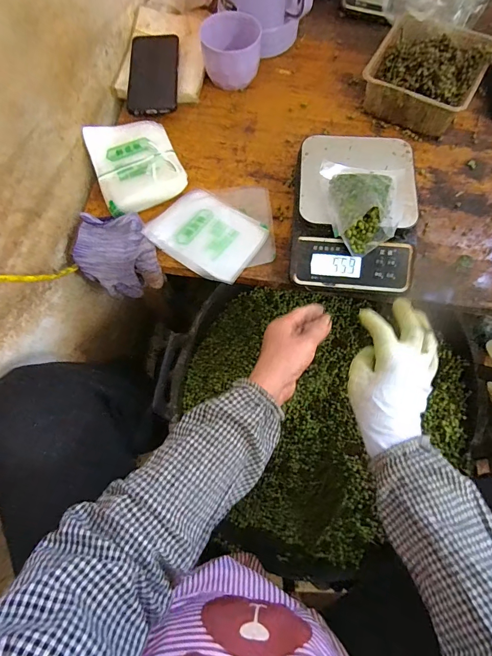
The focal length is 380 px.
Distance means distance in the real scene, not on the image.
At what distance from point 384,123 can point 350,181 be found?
0.211m

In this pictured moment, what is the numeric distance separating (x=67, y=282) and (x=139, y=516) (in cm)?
37.2

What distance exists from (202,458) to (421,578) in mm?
210

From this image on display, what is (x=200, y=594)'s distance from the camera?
15.37 inches

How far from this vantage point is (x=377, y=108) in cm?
57.1

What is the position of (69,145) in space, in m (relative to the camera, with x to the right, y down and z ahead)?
(-0.239, -0.248, 0.510)

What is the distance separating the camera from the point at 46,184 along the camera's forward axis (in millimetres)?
475

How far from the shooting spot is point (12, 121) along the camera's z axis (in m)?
0.396

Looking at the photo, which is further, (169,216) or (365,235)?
(169,216)

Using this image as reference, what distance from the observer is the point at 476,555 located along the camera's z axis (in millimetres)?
295

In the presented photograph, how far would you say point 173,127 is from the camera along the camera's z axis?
57.9 centimetres

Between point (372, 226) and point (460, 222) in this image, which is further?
point (460, 222)

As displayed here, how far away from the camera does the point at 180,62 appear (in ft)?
2.035

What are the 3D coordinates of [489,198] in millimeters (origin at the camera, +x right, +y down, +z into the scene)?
(344, -183, 530)

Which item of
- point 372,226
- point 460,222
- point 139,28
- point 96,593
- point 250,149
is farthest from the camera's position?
point 139,28

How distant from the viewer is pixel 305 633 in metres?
0.347

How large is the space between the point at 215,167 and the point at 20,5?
10.64 inches

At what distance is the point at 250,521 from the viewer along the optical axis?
0.569 metres

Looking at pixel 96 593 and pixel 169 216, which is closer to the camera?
pixel 96 593

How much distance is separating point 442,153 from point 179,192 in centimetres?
39.4

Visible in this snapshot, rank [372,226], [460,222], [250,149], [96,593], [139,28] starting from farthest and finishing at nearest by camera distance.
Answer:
1. [139,28]
2. [250,149]
3. [460,222]
4. [372,226]
5. [96,593]

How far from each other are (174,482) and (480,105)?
2.262 feet

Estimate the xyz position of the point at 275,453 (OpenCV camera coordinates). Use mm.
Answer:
(46, 195, 584)
